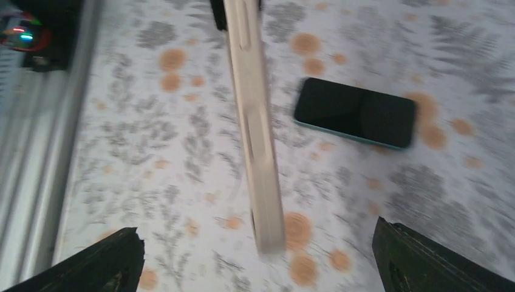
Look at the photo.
What about the cream phone case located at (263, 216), within 2 centimeters of the jaw tips? -> Yes.
